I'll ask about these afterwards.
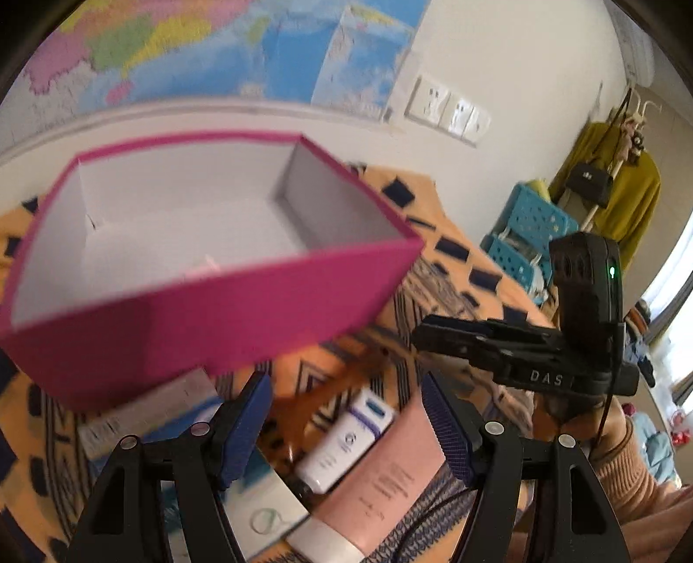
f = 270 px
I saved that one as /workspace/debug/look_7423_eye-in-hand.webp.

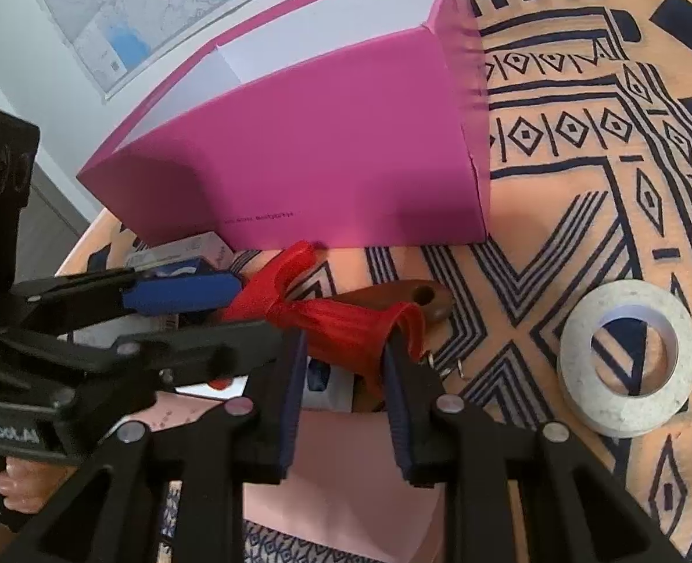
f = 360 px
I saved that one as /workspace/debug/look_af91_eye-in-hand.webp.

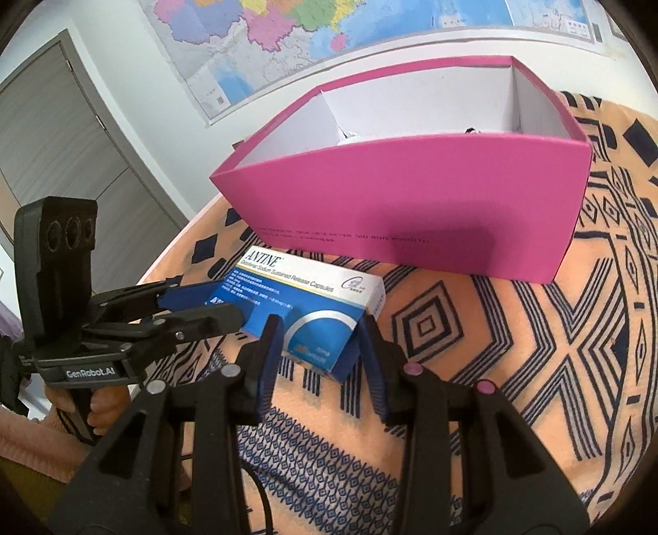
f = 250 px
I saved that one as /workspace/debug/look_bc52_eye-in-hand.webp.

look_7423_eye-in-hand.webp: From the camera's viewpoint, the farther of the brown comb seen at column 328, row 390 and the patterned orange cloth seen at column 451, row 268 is the patterned orange cloth.
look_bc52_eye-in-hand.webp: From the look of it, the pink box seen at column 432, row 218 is 13.6 cm from the camera.
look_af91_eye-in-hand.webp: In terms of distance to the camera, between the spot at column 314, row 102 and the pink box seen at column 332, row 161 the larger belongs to the pink box seen at column 332, row 161.
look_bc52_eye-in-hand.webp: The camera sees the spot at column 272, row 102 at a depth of 47.2 cm.
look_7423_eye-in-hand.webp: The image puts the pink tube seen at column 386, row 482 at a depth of 13.0 cm.
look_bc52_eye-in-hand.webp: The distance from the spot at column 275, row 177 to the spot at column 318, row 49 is 33.2 cm.
